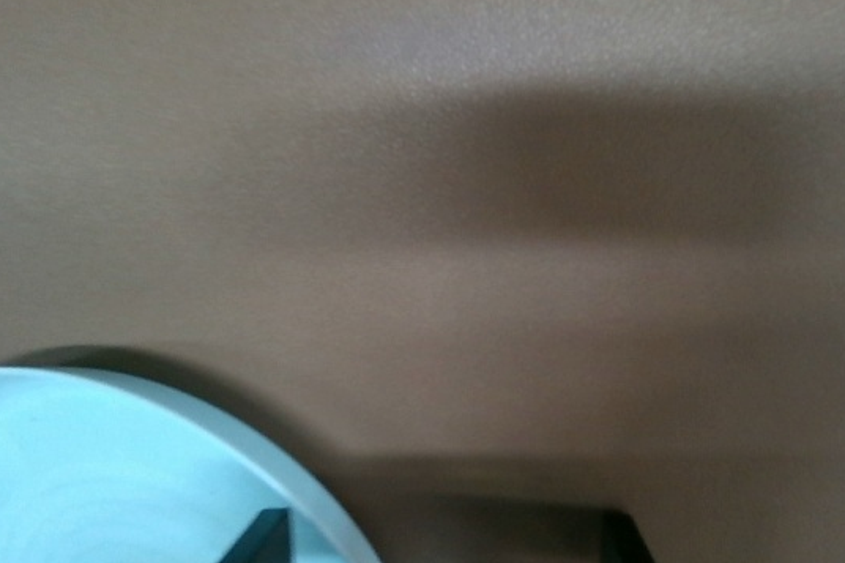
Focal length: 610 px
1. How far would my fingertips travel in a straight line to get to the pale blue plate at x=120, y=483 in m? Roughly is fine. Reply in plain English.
The gap between the jaw tips and the pale blue plate is about 0.09 meters.
